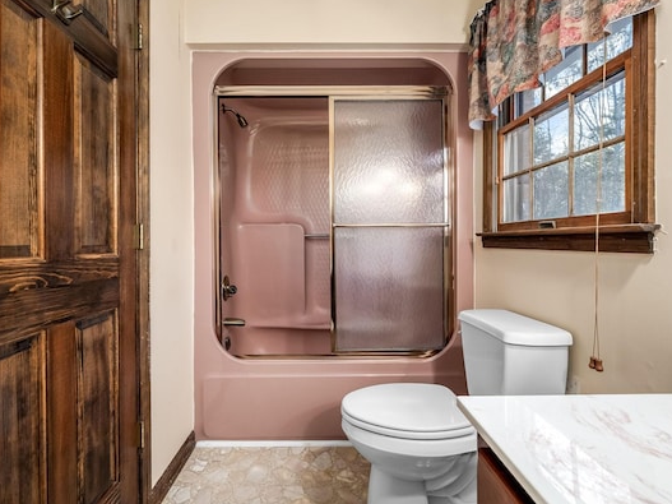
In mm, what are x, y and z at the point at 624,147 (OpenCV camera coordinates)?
(795, -291, 1037)

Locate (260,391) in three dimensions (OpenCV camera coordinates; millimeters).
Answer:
(-386, 705, 1849)

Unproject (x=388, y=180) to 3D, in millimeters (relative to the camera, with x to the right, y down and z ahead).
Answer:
(279, -389, 1980)

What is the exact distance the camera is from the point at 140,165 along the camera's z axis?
1287 mm

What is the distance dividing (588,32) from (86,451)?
1.82 metres

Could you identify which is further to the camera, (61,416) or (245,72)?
(245,72)

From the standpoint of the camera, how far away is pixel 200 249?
1.86 m

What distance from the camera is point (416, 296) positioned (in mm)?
2029

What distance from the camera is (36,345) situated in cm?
82

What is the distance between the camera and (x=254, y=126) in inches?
105

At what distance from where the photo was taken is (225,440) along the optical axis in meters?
1.84

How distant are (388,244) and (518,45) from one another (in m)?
1.04

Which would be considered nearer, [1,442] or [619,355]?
[1,442]

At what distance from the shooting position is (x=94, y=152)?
40.9 inches

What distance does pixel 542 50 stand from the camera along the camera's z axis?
1173 mm

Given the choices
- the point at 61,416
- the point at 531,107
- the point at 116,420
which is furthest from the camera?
the point at 531,107

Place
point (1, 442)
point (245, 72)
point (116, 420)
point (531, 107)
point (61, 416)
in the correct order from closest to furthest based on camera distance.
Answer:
point (1, 442), point (61, 416), point (116, 420), point (531, 107), point (245, 72)

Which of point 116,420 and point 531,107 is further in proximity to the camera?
point 531,107

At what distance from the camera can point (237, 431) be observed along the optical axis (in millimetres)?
1838

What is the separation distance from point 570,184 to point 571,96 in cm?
29

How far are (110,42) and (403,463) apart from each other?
163 cm

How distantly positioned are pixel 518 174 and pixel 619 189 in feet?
1.79

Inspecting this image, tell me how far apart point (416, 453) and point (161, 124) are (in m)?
1.54
